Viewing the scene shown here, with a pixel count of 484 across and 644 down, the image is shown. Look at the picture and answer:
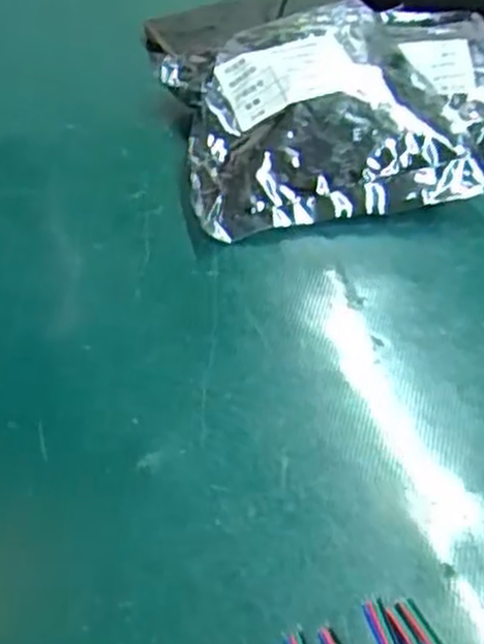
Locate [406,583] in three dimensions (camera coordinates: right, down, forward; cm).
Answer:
(5.5, 8.7, 27.8)

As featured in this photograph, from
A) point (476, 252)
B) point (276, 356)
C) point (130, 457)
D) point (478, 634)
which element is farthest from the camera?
point (476, 252)

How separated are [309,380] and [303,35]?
218 mm

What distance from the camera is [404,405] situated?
1.099 feet

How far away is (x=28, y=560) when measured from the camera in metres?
0.28

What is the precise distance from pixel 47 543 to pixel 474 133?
0.966 feet

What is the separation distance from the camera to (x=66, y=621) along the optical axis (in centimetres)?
26.9

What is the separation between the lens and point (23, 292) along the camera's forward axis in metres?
0.38

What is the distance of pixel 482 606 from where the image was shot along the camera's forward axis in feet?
0.91

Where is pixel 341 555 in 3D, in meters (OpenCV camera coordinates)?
(0.034, 0.081, 0.288)

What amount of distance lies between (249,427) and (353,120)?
180 mm

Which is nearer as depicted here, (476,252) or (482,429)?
(482,429)

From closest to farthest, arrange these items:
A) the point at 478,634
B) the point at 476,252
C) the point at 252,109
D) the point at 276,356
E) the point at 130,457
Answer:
1. the point at 478,634
2. the point at 130,457
3. the point at 276,356
4. the point at 476,252
5. the point at 252,109

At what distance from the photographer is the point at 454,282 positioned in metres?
0.38

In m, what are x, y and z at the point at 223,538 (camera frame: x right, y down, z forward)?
(-0.007, 0.078, 0.296)

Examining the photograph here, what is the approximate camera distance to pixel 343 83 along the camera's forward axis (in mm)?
432

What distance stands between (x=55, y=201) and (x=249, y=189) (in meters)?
0.10

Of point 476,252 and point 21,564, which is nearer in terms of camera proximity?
point 21,564

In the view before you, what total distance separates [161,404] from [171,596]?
3.23 inches

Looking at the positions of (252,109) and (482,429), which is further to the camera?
(252,109)

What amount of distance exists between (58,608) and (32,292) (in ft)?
0.53

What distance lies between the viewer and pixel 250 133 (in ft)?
1.42

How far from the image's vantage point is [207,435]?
1.069ft
